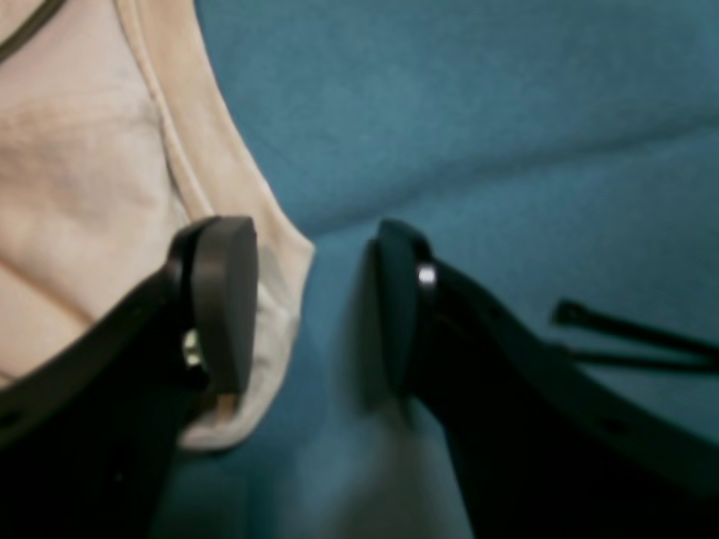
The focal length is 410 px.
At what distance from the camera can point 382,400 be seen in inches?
4.87

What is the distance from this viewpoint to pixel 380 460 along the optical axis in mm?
124

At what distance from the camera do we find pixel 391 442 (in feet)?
0.407

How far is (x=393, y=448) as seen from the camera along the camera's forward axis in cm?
12.4
